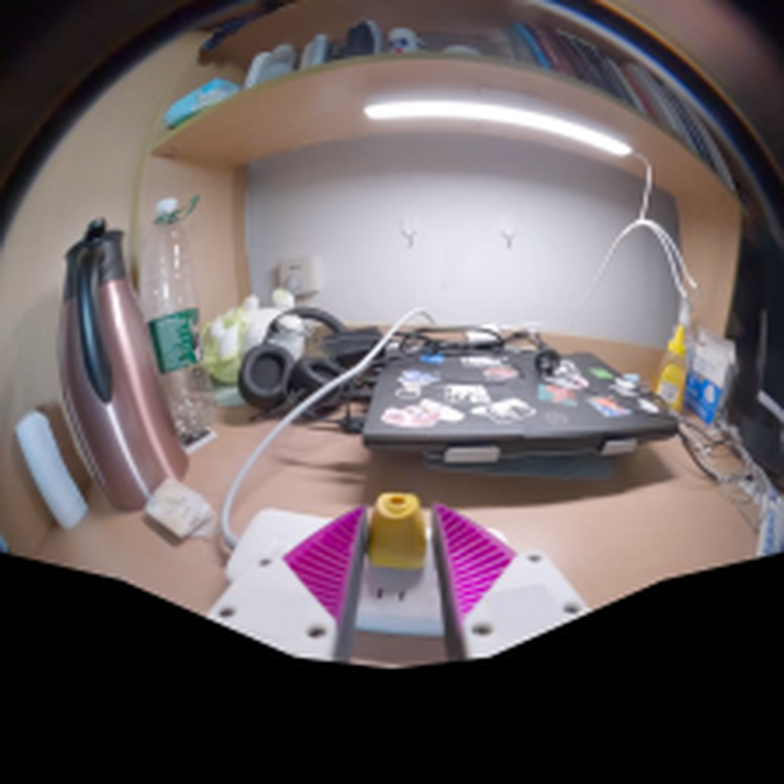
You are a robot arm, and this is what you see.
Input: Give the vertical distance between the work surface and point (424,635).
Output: 0.00 meters.
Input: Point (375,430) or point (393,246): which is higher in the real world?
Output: Point (393,246).
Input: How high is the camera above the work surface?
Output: 0.19 meters.
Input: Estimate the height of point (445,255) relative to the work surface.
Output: 0.20 meters.
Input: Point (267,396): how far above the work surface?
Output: 0.04 meters.
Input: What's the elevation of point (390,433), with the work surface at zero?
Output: 0.06 meters.
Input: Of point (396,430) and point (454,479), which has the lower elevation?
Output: Point (454,479).
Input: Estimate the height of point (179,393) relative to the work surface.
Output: 0.06 meters.
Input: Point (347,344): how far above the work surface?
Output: 0.07 meters.
